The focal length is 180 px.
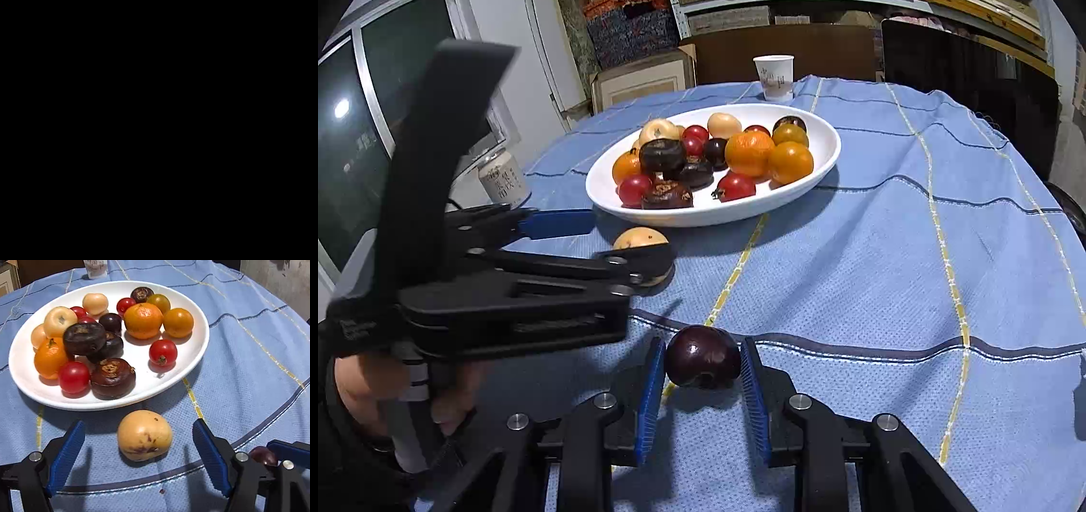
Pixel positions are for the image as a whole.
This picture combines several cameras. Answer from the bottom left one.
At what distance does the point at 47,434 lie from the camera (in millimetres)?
141

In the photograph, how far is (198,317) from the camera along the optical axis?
0.690 ft

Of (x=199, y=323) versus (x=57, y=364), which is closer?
(x=57, y=364)

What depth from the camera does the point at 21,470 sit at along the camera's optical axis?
57 millimetres

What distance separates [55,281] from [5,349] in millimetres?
317

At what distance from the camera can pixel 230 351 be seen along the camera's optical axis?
213 millimetres

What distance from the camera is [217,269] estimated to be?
0.432m

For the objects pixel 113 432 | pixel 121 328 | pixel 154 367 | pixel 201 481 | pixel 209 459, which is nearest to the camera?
pixel 209 459

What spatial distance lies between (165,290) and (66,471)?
27.8 cm

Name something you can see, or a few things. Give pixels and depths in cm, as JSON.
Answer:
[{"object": "paper cup", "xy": [94, 262], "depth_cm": 34.5}, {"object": "full white plate", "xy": [186, 371], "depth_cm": 14.6}]

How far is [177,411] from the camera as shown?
168 millimetres

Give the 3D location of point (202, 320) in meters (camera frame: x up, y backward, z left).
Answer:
(0.079, -0.200, -0.060)

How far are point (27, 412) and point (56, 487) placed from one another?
0.131m

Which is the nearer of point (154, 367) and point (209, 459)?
point (209, 459)

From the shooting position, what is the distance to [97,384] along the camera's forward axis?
0.146m

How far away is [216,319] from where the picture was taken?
254 mm

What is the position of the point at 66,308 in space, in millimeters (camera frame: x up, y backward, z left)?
(90, -173, 102)

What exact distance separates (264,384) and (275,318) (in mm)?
192
